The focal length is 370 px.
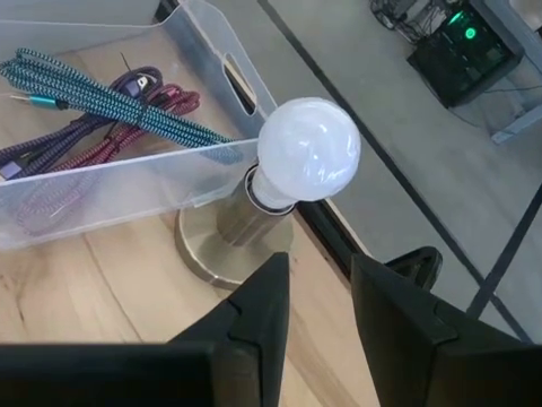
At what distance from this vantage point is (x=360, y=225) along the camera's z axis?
1.595 meters

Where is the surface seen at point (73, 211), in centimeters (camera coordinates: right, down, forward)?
(-11.6, 0.5, 22.2)

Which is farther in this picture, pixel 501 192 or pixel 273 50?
pixel 501 192

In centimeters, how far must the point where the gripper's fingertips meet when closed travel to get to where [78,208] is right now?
17.0

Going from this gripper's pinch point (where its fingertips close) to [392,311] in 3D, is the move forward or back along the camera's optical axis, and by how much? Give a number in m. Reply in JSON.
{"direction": "back", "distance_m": 0.035}

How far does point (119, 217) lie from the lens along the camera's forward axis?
0.261 m

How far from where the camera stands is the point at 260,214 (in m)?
0.245

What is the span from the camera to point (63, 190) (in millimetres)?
190

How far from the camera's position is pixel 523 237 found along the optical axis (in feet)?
7.135

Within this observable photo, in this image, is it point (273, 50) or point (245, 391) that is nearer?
point (245, 391)

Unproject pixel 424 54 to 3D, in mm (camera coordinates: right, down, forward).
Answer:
(1078, -1044, 2533)

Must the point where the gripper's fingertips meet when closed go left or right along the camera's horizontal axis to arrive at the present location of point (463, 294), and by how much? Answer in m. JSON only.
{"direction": "right", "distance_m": 0.898}

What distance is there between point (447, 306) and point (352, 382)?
26.2 cm

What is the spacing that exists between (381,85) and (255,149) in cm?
222.2

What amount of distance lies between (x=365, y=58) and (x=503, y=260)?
1.455 metres

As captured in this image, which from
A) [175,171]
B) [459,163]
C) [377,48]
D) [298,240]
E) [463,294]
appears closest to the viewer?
[175,171]

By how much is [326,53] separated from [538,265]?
178.0cm

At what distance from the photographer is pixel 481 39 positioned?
228.3 centimetres

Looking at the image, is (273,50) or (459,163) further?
(459,163)

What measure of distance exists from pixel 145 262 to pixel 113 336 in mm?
53

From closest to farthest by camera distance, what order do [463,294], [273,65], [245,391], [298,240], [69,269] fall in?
[245,391] < [69,269] < [298,240] < [463,294] < [273,65]

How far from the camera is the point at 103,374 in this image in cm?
3.7

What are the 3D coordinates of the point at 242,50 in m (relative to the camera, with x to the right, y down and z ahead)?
(-0.021, -0.114, 0.275)

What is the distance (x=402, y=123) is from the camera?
7.019 ft

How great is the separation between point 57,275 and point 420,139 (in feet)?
7.254

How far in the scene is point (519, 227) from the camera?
221.7 cm

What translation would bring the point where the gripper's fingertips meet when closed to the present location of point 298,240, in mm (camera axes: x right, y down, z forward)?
(10, 15, 228)
